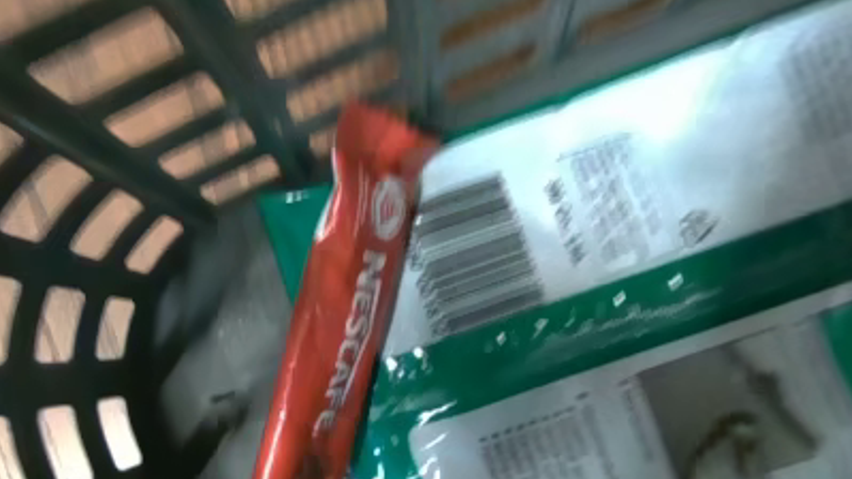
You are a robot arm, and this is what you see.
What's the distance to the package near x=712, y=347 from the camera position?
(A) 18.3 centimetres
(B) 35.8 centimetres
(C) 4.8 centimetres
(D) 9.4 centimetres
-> (A) 18.3 centimetres
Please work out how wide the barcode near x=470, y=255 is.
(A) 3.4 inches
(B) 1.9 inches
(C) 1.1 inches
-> (C) 1.1 inches
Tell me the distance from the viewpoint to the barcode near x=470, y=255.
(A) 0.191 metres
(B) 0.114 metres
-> (A) 0.191 metres
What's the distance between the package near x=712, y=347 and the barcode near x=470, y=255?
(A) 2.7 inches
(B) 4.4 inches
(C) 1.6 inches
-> (A) 2.7 inches
